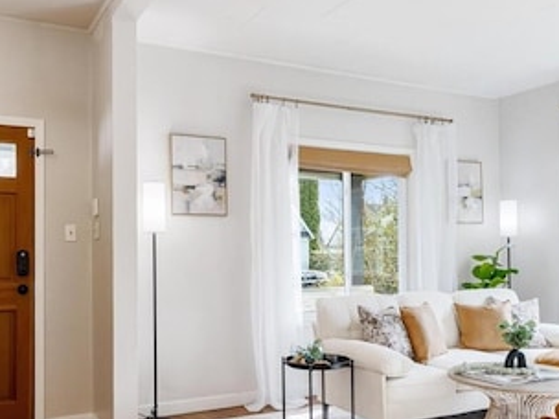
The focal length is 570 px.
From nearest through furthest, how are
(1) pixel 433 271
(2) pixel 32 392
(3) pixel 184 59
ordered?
(2) pixel 32 392 < (3) pixel 184 59 < (1) pixel 433 271

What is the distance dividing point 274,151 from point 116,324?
6.32 feet

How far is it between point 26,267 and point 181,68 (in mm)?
1866

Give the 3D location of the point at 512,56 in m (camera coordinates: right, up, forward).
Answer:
(1.84, 1.19, 4.88)

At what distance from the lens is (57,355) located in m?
3.73

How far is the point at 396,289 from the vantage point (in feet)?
17.4

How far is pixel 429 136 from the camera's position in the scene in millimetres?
5471

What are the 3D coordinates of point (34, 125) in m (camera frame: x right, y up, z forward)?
(-1.64, 0.55, 3.83)

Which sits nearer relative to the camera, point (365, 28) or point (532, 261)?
point (365, 28)

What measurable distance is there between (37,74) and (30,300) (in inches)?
59.5

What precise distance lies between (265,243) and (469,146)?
8.56 feet

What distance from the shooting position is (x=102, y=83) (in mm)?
3814

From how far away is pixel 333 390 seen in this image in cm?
366

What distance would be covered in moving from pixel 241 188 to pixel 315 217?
77cm

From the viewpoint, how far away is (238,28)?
415 centimetres

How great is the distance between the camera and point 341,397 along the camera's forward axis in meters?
3.59

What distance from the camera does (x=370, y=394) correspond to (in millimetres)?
3337

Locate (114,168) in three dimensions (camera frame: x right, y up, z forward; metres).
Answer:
(-1.00, 0.24, 3.49)

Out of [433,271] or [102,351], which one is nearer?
[102,351]

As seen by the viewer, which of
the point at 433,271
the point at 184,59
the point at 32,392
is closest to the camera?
the point at 32,392

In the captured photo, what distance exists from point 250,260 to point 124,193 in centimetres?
133

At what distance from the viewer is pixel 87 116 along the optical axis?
4.04 metres

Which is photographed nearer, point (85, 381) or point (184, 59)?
point (85, 381)
